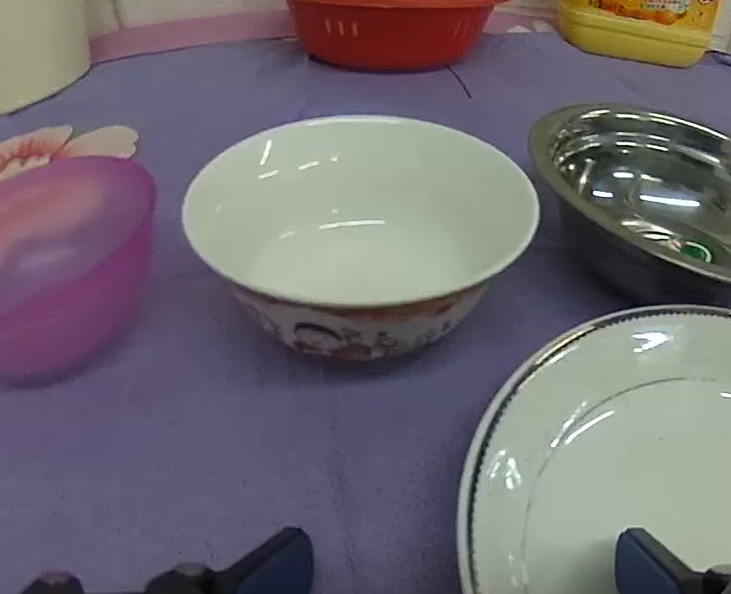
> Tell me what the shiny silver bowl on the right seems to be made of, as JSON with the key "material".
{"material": "metal"}
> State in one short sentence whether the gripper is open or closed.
The gripper is open.
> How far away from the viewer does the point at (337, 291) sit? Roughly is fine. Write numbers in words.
Nine inches
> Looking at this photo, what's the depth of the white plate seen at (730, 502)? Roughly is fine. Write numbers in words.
Six inches
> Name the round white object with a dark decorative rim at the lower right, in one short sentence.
It is a plate.
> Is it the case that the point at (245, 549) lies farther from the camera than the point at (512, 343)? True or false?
False
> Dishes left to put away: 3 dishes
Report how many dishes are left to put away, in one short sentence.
There are 3 dishes left to put away.
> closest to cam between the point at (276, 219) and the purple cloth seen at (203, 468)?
The purple cloth seen at (203, 468)
